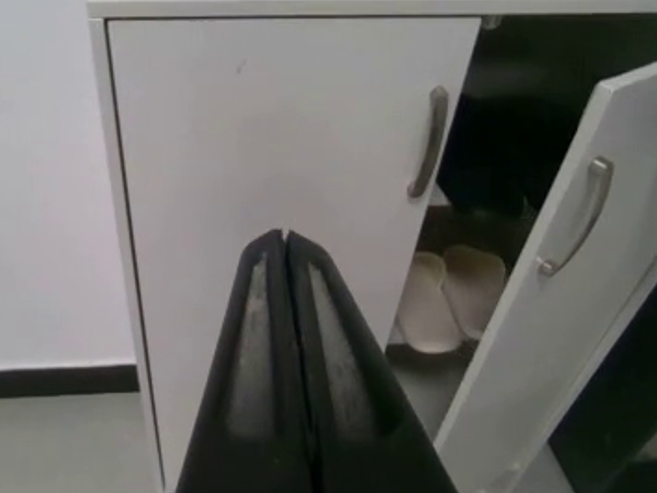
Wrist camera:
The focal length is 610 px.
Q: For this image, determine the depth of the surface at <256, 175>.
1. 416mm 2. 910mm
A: 1
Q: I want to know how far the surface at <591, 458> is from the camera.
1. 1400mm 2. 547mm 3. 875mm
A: 3
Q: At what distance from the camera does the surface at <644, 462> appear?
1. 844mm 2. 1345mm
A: 1
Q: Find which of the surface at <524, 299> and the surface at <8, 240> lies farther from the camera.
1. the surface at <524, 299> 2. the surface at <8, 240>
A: 2
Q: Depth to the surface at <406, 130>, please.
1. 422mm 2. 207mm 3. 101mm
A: 1
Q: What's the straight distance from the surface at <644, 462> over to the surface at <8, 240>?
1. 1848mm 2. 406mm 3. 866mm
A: 3
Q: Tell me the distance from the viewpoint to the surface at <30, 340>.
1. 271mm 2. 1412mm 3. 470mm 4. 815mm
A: 4
